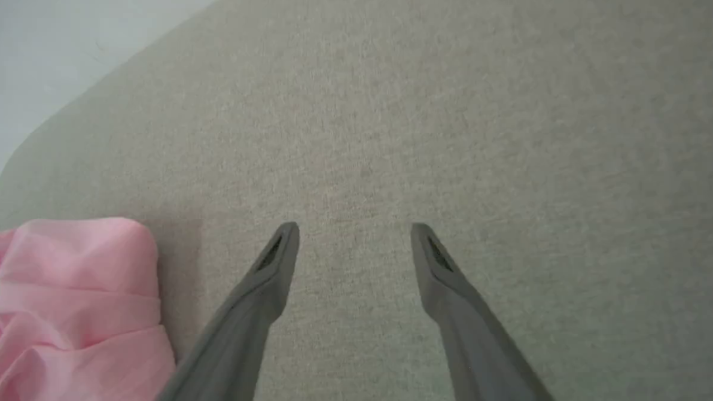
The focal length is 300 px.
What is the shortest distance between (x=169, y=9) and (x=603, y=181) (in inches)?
25.95

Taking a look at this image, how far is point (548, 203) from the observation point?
0.420ft

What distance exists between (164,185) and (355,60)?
0.572 feet

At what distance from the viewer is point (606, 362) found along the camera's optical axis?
0.10 metres

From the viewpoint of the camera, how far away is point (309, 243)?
16.2cm

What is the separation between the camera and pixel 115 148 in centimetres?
29.2

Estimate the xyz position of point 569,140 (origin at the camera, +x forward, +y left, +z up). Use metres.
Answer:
(0.134, -0.098, 0.027)

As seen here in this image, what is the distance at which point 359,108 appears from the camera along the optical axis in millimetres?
185

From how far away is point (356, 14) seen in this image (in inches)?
8.66

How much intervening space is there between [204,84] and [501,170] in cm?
25.5

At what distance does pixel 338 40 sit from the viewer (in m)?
0.21

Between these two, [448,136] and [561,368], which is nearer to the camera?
[561,368]

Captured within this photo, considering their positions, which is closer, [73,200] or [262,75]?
[262,75]

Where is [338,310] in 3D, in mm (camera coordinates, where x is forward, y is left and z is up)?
(143, 9, -54)

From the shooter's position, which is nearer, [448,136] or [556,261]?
[556,261]

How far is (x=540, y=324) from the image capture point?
114 millimetres

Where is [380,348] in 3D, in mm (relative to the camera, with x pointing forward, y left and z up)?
(130, -11, -67)

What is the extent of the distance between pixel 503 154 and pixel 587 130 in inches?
1.45

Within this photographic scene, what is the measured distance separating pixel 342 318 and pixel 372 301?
0.02 meters

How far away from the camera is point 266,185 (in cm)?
19.0

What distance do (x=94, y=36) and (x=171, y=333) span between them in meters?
0.65

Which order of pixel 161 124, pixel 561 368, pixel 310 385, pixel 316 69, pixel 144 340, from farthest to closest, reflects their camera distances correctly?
pixel 161 124 → pixel 316 69 → pixel 144 340 → pixel 310 385 → pixel 561 368

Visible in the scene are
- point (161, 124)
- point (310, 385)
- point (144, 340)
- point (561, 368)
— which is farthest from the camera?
point (161, 124)
